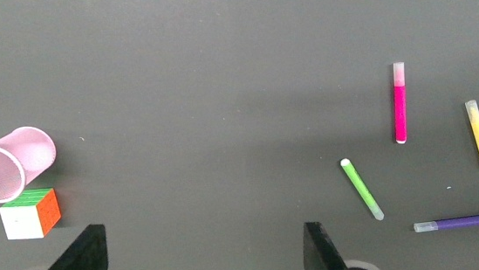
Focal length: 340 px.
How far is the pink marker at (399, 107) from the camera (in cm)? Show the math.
Physical size ≈ 13.1 cm
Edge pixels: (399, 62), (400, 143)
Size in the image = √((400 - 399)² + (143 - 62)²) = 81 px
Distance = focal length × physical size / size in the image = 340 × 13.1 / 81 = 55.0 cm
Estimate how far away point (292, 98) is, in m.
0.54
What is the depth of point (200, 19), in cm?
50.5
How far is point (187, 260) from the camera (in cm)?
62.8
